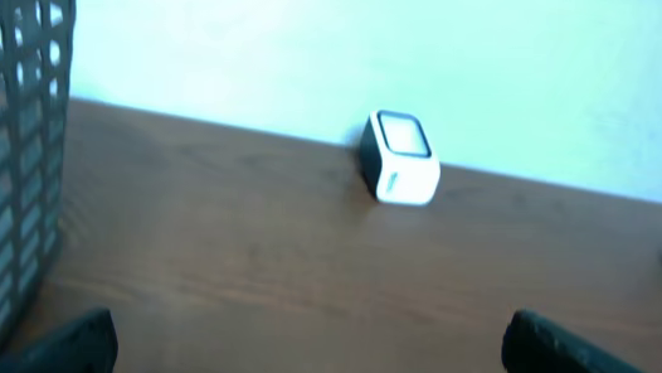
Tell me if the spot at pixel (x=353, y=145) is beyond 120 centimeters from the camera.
no

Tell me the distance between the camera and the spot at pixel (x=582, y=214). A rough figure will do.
72 centimeters

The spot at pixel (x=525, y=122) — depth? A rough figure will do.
72 centimeters

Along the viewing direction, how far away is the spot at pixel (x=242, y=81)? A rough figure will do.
59 centimeters

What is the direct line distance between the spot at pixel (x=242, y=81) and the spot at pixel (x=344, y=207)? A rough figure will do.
24 centimeters

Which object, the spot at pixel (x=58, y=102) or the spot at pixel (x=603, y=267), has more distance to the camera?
the spot at pixel (x=603, y=267)

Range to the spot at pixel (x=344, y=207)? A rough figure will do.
52 centimeters

